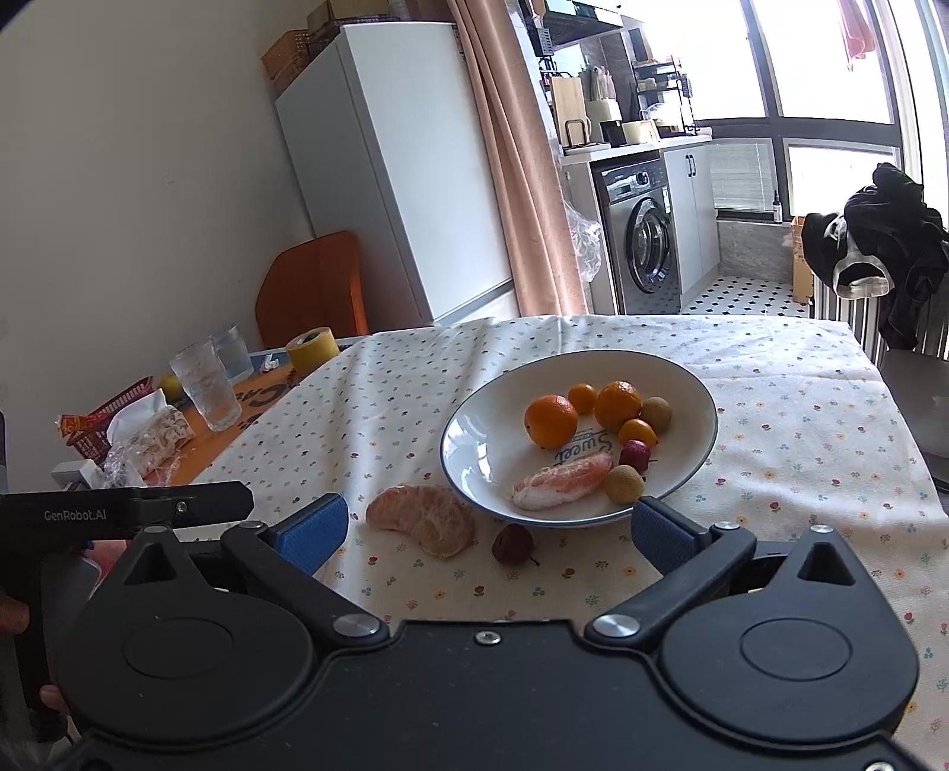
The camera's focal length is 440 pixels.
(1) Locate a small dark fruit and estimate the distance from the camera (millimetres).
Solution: <512, 543>, 261mm
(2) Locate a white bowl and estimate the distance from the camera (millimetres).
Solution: <469, 439>, 353mm
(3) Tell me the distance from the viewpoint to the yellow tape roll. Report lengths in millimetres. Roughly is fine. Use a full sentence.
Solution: In camera coordinates, the yellow tape roll has a depth of 641mm.
